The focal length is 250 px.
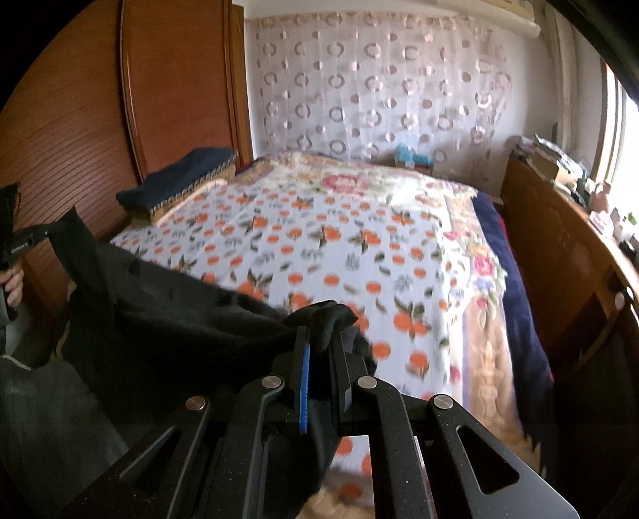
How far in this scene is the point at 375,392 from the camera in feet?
0.231

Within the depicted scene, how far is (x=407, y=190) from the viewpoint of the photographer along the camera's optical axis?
1.036 meters

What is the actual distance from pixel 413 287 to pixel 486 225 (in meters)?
0.788

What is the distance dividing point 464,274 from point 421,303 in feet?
1.293

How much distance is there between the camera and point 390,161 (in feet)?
6.088

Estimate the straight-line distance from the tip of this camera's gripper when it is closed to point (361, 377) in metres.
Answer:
0.054

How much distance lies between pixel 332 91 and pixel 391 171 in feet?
3.433

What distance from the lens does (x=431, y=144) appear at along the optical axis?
1.631m

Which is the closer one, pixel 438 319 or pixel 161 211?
pixel 438 319

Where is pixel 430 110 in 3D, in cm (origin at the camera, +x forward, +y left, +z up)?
(147.1, -86.2, 125.5)

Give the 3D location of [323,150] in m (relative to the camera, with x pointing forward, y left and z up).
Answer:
(1.999, -0.047, 1.075)

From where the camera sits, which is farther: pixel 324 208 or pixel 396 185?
pixel 396 185

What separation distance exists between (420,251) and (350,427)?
34.2cm

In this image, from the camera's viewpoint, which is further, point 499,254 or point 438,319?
point 499,254

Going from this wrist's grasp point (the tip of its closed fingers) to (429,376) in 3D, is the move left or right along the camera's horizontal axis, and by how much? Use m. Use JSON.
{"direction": "right", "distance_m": 0.118}

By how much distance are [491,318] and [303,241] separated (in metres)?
0.463

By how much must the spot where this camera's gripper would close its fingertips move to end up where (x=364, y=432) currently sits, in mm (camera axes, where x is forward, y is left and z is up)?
(-65, -13, -12)

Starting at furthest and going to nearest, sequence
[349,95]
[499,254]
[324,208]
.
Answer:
[349,95]
[499,254]
[324,208]

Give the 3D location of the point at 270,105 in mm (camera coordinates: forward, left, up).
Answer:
(1864, 433, 1526)

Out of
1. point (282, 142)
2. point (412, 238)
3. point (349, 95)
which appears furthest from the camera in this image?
point (282, 142)

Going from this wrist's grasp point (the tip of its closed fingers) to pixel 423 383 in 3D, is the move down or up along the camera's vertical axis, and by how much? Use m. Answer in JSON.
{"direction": "down", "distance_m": 0.078}

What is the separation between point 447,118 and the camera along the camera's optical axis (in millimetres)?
1447

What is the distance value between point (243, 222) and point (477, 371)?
0.525 meters

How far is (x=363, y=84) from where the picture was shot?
152.4cm

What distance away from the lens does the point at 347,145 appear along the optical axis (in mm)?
1901

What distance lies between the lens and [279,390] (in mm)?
72

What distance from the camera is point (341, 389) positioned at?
0.242 feet
